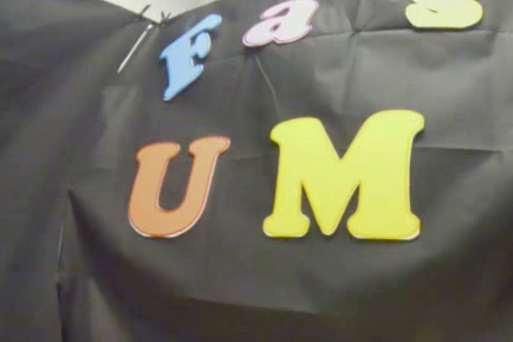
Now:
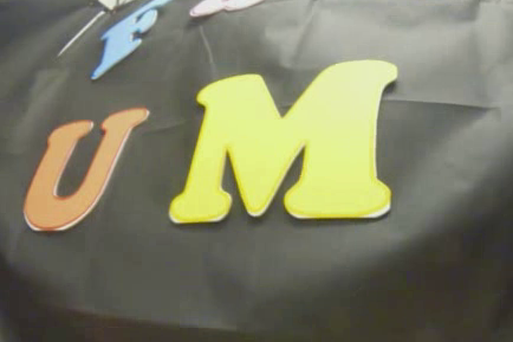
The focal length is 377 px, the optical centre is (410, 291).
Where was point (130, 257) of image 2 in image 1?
[234, 261]
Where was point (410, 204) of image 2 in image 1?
[433, 230]
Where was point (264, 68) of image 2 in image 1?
[320, 111]
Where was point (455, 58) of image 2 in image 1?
[472, 101]
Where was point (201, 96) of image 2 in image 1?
[273, 134]
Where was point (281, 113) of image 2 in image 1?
[339, 156]
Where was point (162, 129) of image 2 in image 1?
[244, 159]
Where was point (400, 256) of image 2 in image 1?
[426, 266]
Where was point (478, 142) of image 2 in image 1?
[484, 183]
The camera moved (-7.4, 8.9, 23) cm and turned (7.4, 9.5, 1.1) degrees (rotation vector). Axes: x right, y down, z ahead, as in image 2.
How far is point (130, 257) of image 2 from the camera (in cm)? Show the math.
Match in image 1: (234, 261)
Lens distortion: too large to triangulate
Depth ≈ 47.6 cm
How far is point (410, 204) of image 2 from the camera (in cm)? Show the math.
Match in image 1: (433, 230)
Lens distortion: too large to triangulate
Depth ≈ 48.6 cm
